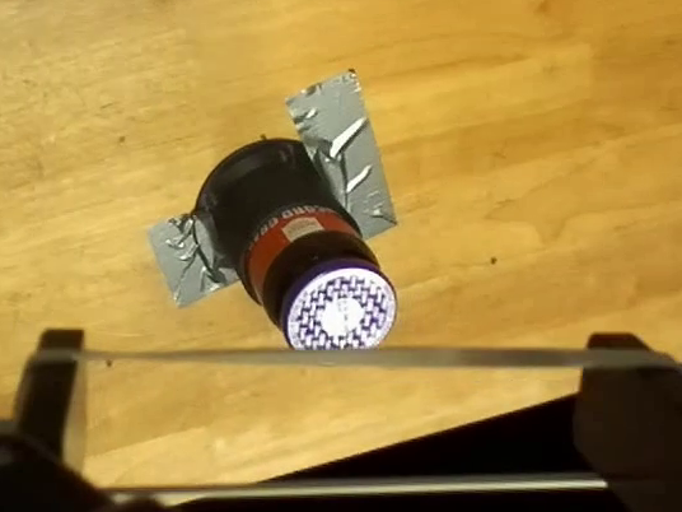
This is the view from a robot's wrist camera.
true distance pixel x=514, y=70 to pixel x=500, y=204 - 9.9 centimetres.
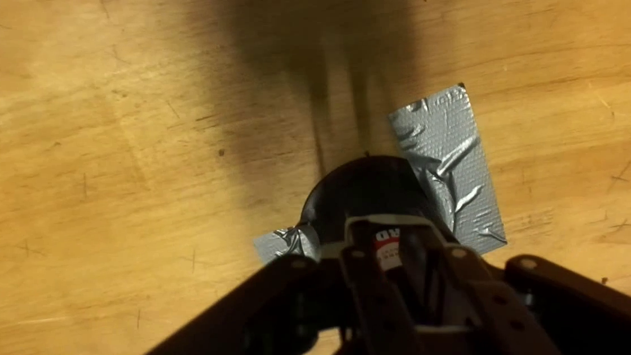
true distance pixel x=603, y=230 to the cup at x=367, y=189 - 18.5 centimetres.
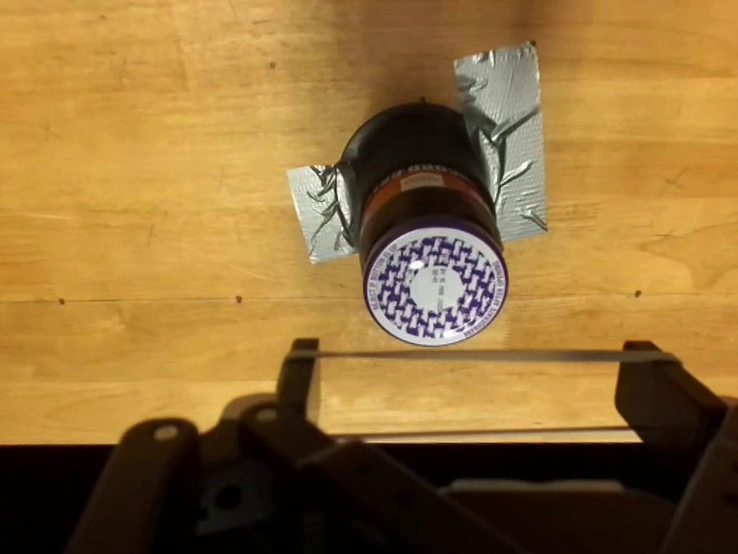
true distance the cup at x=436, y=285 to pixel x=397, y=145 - 9.7 centimetres.
